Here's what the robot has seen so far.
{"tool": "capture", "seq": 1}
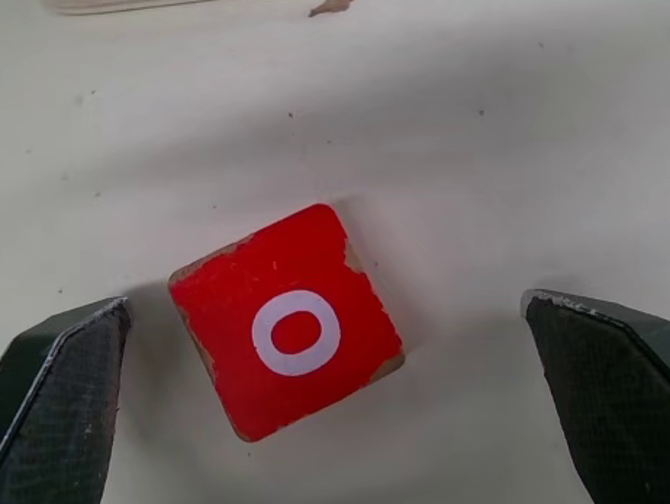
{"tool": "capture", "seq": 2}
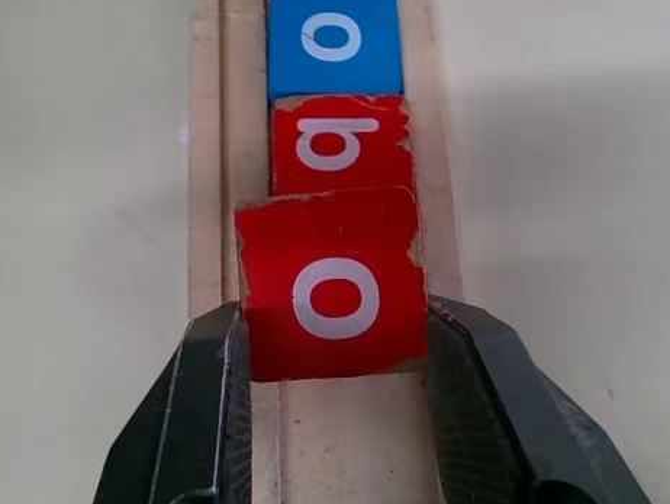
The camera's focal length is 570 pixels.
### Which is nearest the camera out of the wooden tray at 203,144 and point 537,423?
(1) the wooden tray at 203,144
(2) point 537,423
2

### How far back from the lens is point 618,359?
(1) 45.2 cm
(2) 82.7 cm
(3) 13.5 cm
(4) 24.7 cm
3

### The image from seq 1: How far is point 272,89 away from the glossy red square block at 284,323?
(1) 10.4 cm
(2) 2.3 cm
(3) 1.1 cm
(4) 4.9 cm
4

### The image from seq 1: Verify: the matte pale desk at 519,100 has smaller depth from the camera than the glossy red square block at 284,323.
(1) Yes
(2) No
2

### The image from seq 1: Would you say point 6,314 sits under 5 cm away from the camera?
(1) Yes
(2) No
2

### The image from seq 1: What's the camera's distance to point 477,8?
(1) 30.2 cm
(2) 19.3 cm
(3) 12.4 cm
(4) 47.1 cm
3

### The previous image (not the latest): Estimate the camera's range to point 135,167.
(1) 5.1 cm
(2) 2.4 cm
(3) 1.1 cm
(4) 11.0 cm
4

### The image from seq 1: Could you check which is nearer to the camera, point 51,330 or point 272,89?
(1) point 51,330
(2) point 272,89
1

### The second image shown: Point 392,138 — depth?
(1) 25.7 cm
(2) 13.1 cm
2

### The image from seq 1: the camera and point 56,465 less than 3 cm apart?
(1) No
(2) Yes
1

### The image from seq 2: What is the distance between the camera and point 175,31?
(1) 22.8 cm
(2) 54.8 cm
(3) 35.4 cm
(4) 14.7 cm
4

